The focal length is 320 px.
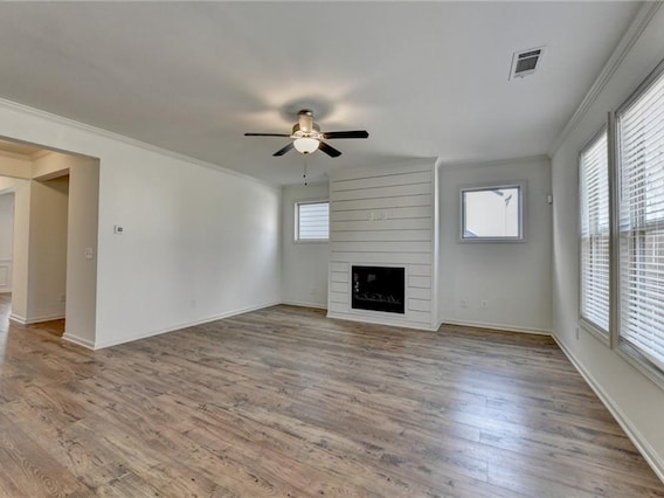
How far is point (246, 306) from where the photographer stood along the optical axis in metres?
6.16

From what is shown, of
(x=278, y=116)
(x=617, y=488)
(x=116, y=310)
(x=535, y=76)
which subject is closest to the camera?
(x=617, y=488)

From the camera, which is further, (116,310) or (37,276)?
(37,276)

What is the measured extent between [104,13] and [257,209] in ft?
15.1

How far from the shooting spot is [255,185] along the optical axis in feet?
20.9

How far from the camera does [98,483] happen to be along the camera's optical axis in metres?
1.62

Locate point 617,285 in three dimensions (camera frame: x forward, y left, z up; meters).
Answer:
(2.50, -2.15, -0.28)

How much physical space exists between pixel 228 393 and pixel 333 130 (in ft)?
9.82

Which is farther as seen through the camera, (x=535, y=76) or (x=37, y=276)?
(x=37, y=276)

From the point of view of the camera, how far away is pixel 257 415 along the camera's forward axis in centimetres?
236

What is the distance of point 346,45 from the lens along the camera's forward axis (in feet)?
7.27

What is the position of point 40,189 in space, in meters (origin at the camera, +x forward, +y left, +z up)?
(5.12, 4.89, 0.99)

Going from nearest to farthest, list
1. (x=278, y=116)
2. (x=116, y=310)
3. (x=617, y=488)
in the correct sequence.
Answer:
(x=617, y=488) → (x=278, y=116) → (x=116, y=310)

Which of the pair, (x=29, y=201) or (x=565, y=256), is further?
(x=29, y=201)

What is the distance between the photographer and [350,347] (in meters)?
4.08

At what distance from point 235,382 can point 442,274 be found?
3.89 metres

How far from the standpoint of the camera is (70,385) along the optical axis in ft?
9.13

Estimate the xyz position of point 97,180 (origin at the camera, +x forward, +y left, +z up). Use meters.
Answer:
(3.88, 2.95, 0.86)

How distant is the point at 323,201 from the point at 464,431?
513cm

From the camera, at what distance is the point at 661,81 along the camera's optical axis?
75.7 inches

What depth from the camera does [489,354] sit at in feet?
12.7

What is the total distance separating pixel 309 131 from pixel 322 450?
2704 millimetres

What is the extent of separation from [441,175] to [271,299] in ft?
13.7
